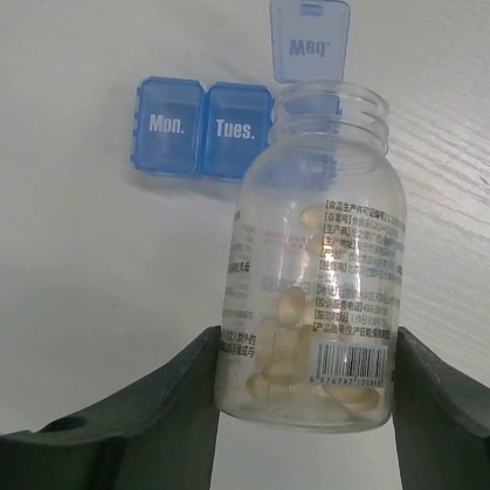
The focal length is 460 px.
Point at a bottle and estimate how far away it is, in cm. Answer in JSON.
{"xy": [317, 242], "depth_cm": 11.6}
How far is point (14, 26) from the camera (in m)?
0.211
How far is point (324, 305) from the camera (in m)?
0.113
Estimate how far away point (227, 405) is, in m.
0.119
